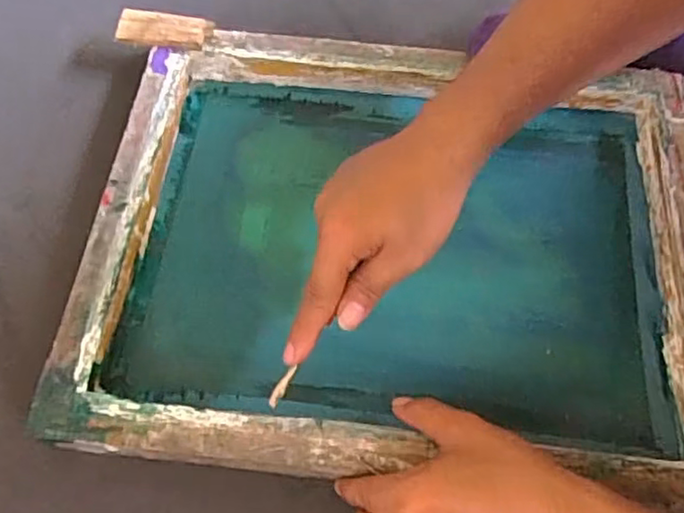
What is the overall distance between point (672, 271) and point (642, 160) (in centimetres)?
11.2

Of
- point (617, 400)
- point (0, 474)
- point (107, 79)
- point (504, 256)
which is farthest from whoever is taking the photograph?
point (107, 79)

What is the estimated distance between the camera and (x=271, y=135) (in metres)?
0.55

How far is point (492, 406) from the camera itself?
47.2cm

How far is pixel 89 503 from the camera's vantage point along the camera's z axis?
0.41 m

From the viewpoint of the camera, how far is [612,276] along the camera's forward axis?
0.49 m

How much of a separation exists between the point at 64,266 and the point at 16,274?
0.04 meters

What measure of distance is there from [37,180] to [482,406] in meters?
0.42

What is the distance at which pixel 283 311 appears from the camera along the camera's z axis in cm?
48.5

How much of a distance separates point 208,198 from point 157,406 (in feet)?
0.62

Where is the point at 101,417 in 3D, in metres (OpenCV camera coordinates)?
(-0.154, 0.103, 0.405)

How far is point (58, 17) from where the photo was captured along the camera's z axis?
60.3cm

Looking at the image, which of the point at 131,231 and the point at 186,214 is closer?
the point at 131,231

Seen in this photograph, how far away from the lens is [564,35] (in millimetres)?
351

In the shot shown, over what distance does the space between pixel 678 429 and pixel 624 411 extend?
0.118 feet

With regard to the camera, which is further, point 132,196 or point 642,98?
point 642,98

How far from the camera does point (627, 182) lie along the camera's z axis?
532 millimetres

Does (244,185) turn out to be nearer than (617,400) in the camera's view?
No

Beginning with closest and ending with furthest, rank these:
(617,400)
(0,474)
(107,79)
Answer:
(0,474)
(617,400)
(107,79)

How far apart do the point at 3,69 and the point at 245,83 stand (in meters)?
0.23

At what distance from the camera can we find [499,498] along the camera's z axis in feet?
1.14

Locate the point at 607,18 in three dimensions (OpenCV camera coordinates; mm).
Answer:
(147, -132, 349)

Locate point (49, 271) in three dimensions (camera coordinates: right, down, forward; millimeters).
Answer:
(-237, 12, 506)
